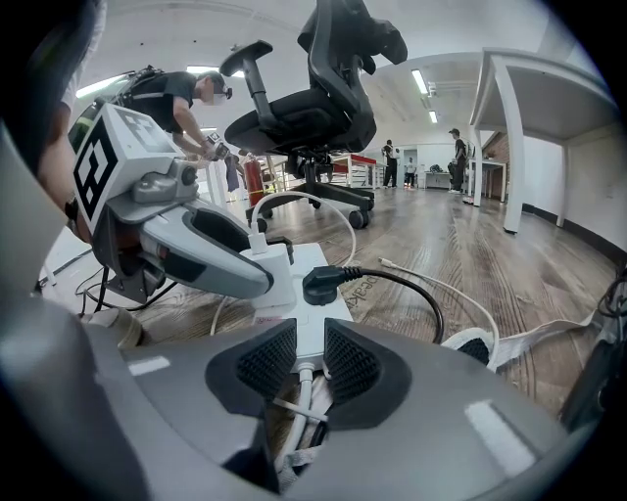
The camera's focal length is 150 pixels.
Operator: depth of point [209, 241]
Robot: 9.3 cm
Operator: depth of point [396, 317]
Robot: 14.1 cm
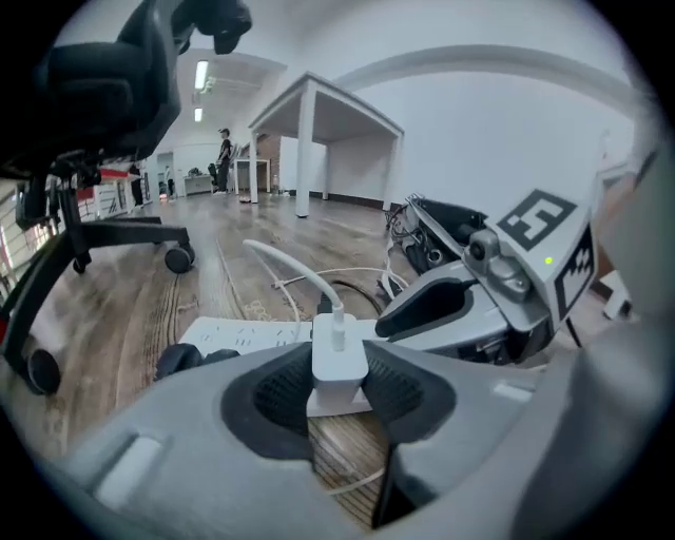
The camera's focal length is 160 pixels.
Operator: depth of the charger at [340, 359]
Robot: 8.4 cm
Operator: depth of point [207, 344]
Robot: 12.3 cm
